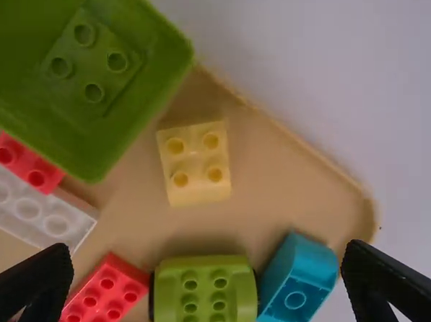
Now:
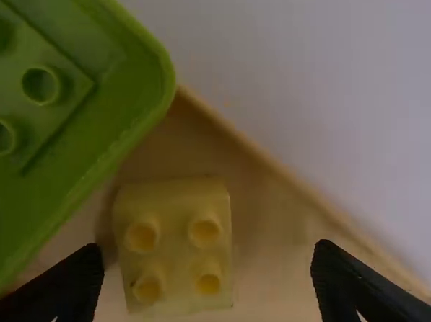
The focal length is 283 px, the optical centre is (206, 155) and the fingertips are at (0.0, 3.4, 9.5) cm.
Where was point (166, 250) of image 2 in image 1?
[190, 157]
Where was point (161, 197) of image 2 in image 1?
[185, 126]
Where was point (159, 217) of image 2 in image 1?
[185, 135]
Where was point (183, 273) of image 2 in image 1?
[200, 170]
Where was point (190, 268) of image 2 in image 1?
[203, 165]
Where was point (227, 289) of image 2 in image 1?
[227, 180]
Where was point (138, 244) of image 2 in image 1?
[173, 150]
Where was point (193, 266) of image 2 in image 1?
[205, 163]
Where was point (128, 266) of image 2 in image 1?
[168, 165]
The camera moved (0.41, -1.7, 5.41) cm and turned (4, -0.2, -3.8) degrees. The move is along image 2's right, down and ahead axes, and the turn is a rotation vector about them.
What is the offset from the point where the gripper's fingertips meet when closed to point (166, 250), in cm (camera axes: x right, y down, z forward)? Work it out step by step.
Match in image 1: (190, 157)
Lens distortion: small
Corrected for the turn = (190, 157) rotated by (-4, 0.2, 3.8) degrees = (190, 176)
Parallax in y = 176 - 250 = -74 px
Pixels from centre = 176 - 155 = 21 px
Depth = (focal length × move down - pixels from centre × move ahead) / parallax = (283 × (-1.7) - 21 × 5.41) / (-74) = (-481.1 - 113.61) / (-74) = -594.71 / (-74) = 8.0 cm
Right of the camera = (x - centre x) × depth / focal length = (166 - 206) × 8.0 / 283 = -1.1 cm
Down from the camera = (y - centre y) × depth / focal length = (250 - 155) × 8.0 / 283 = 2.7 cm
Offset = (right, down, depth) - fingertips = (-1.1, 2.7, 8.0) - (0.0, 3.4, 9.5) = (-1.1, -0.7, -1.5) cm
Is that point where the fingertips would close? maybe
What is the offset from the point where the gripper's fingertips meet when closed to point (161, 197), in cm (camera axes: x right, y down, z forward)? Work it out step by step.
Match in image 1: (185, 126)
Lens distortion: small
Corrected for the turn = (185, 126) rotated by (-4, 0.2, 3.8) degrees = (187, 145)
Parallax in y = 145 - 197 = -52 px
Pixels from centre = 145 - 155 = -10 px
Depth = (focal length × move down - pixels from centre × move ahead) / parallax = (283 × (-1.7) - (-10) × 5.41) / (-52) = (-481.1 - (-54.1)) / (-52) = -427 / (-52) = 8.2 cm
Right of the camera = (x - centre x) × depth / focal length = (161 - 206) × 8.2 / 283 = -1.3 cm
Down from the camera = (y - centre y) × depth / focal length = (197 - 155) × 8.2 / 283 = 1.2 cm
Offset = (right, down, depth) - fingertips = (-1.3, 1.2, 8.2) - (0.0, 3.4, 9.5) = (-1.3, -2.2, -1.3) cm
Is that point where the fingertips would close? no
